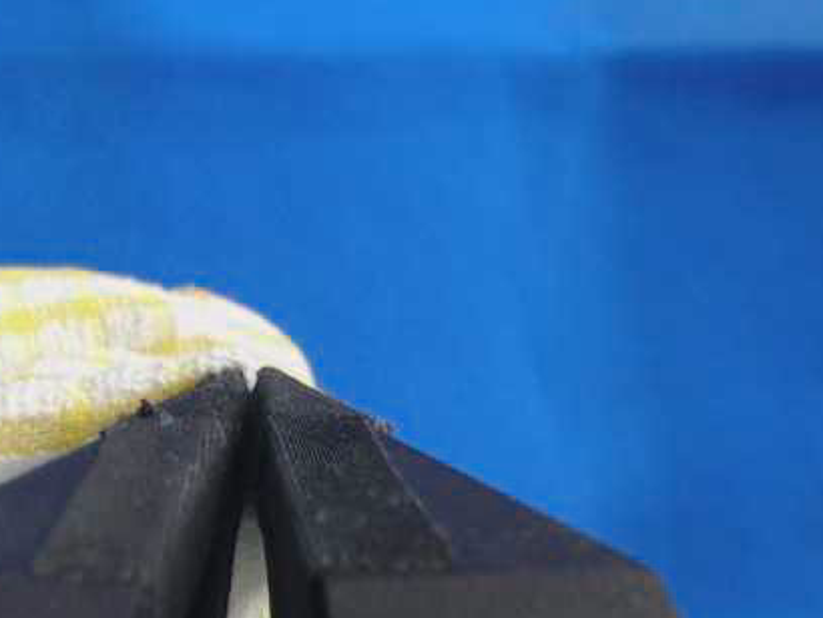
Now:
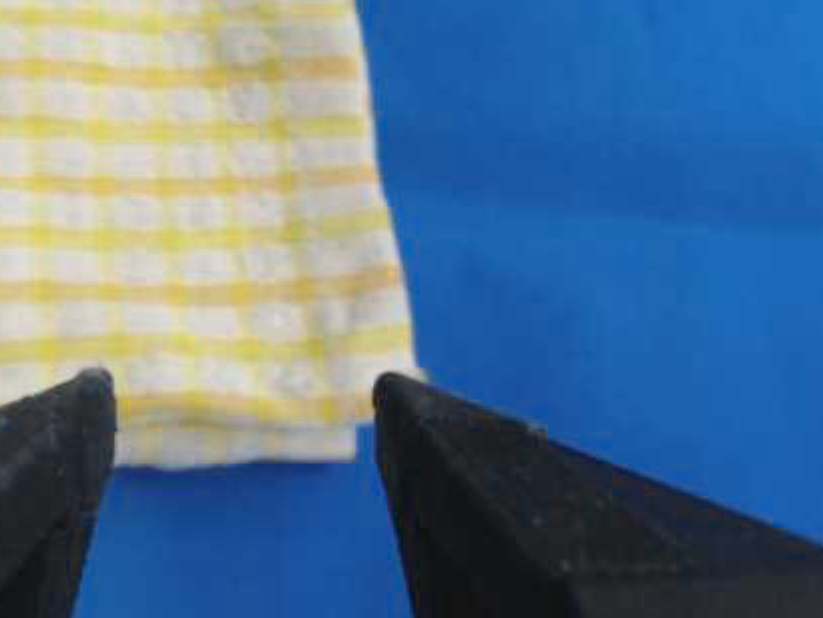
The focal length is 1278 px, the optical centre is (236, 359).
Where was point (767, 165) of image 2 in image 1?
[695, 542]
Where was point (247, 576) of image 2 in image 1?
out of view
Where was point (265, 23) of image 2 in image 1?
hidden
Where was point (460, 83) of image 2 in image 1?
hidden
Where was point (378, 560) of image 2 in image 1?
out of view
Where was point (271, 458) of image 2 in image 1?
out of view
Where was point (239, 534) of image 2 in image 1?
out of view
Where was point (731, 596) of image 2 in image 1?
on the gripper
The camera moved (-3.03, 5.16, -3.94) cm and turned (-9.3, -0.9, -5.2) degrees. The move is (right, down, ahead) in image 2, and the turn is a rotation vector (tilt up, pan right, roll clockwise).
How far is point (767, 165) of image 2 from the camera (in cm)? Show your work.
Same point in image 1: (695, 542)
Lens distortion: small
Corrected for the turn = (695, 542) rotated by (9.3, 0.9, 5.2) degrees = (703, 375)
Shift in y = 375 - 165 = 210 px
Pixels from centre = 375 - 359 = 16 px
Depth = (focal length · move down - pixels from centre · move ahead) / shift = (1278 · 5.16 - 16 · (-3.94)) / 210 = (6594.48 - (-63.04)) / 210 = 6657.52 / 210 = 31.7 cm
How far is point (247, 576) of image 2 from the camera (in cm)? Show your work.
Same point in image 1: out of view, so can't triangulate
Depth ≈ 25.8 cm
